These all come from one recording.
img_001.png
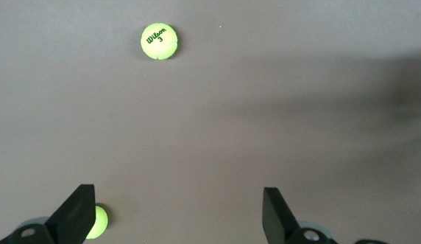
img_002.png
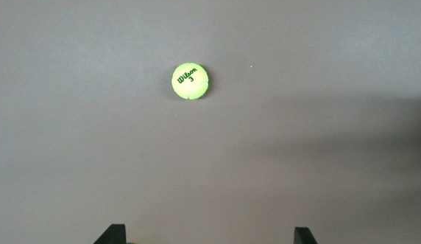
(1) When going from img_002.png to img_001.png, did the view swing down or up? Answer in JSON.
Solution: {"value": "down"}
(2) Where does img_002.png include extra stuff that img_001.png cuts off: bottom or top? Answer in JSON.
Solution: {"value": "top"}
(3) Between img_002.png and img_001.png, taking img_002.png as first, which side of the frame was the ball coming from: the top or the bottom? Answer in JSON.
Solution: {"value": "the bottom"}
